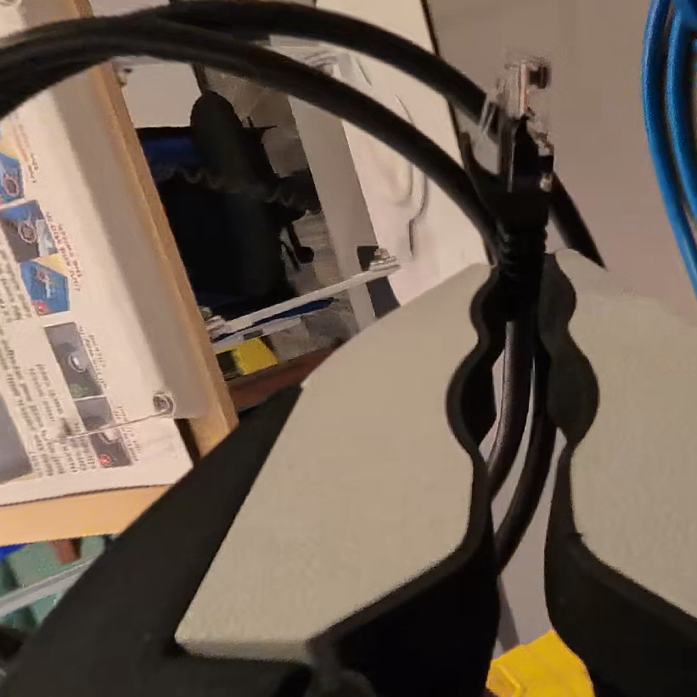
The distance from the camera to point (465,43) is 322 millimetres.
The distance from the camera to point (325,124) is 559 millimetres.
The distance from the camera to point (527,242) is 118 millimetres.
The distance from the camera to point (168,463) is 398 millimetres.
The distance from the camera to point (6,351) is 426 millimetres.
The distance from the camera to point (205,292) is 2083 millimetres.
